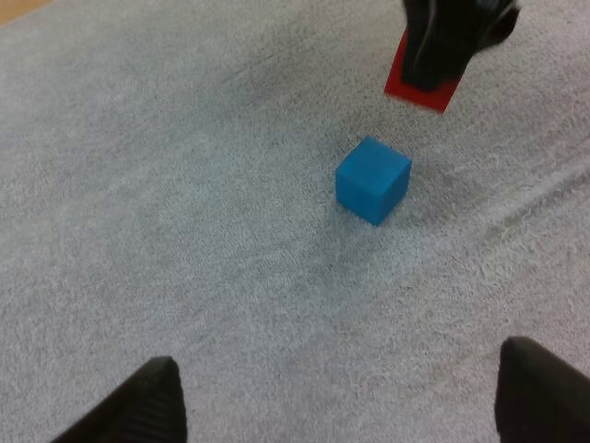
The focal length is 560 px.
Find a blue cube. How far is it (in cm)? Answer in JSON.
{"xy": [373, 174], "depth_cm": 35.2}
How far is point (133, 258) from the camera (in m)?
0.376
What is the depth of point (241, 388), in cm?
33.2
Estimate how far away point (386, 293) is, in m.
0.352
